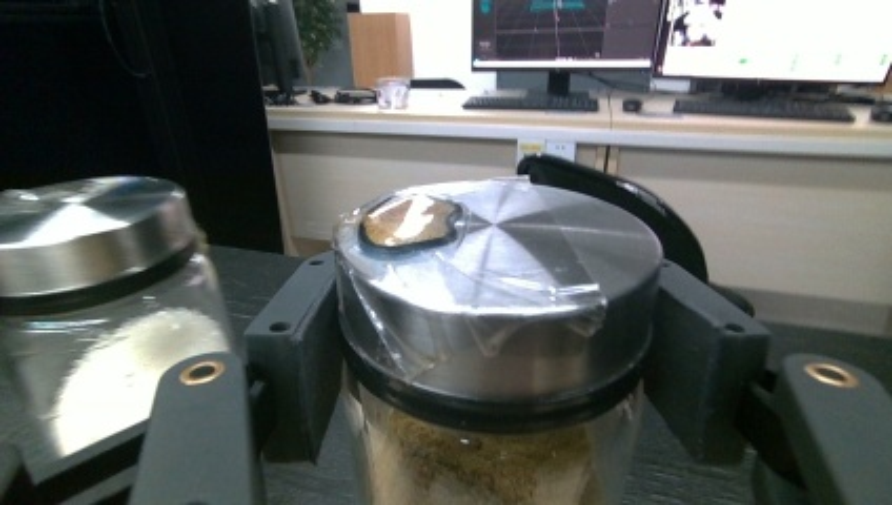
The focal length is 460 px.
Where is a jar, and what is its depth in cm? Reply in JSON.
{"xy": [499, 268], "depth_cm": 7.5}
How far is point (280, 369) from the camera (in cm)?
7.4
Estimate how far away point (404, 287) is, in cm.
7.1
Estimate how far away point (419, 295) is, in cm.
6.8
